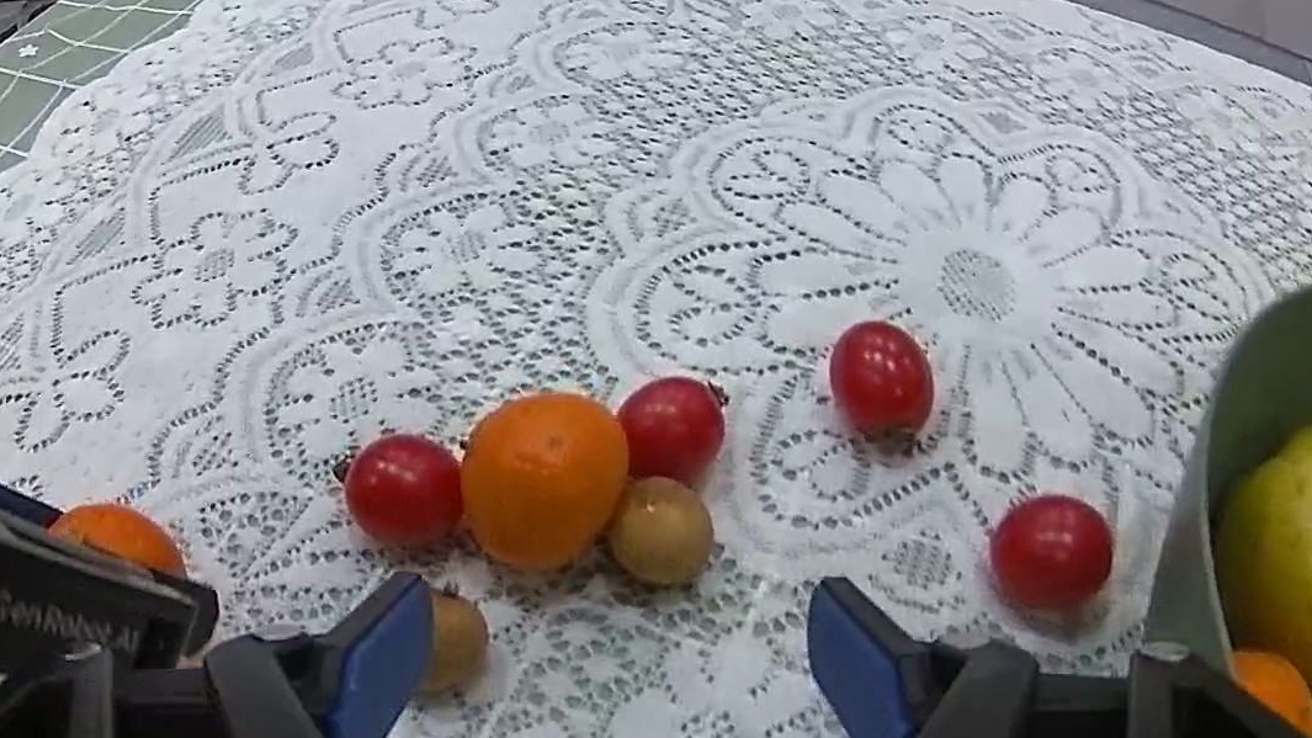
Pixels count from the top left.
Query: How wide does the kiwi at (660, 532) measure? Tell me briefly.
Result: Maybe 0.025 m.
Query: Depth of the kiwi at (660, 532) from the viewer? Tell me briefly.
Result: Depth: 0.217 m.
